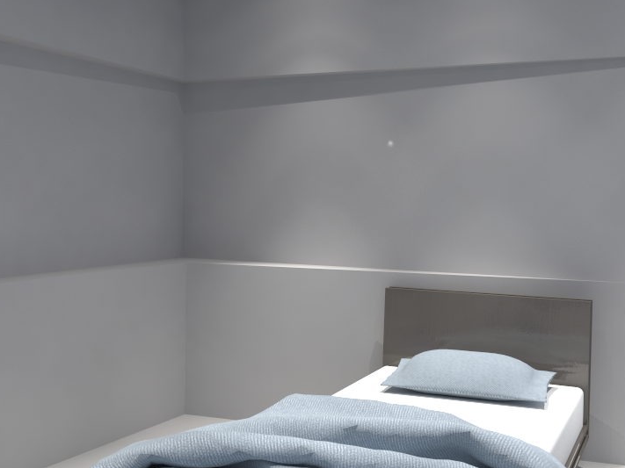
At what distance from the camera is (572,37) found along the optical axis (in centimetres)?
383

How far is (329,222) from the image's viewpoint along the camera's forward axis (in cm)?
449

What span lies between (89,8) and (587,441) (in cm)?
332

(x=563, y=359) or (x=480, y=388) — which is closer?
(x=480, y=388)

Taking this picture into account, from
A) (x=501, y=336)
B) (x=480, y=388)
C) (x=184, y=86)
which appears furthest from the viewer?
(x=184, y=86)

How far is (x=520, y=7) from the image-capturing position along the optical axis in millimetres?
3927

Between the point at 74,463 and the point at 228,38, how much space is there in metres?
2.50

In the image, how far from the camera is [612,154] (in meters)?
3.81

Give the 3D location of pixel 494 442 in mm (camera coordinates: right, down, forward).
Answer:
(545, 624, 2350)

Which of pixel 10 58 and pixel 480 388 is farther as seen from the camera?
pixel 10 58

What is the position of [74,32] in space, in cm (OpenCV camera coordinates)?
(-118, -100, 385)

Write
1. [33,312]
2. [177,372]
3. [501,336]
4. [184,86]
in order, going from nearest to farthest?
[33,312]
[501,336]
[177,372]
[184,86]

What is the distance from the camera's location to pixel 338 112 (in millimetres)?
4436

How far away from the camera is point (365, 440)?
8.27ft

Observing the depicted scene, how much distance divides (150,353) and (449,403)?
1791 mm

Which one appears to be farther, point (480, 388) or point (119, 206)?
point (119, 206)

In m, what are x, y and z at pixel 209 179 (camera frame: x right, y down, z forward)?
(-0.64, -0.34, 4.83)

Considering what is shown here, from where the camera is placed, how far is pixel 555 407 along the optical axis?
3.30m

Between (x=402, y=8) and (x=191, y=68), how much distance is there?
136cm

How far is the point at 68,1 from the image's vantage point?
380 centimetres

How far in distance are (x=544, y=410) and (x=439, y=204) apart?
4.38 ft

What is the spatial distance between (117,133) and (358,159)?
1.36m

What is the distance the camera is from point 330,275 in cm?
430
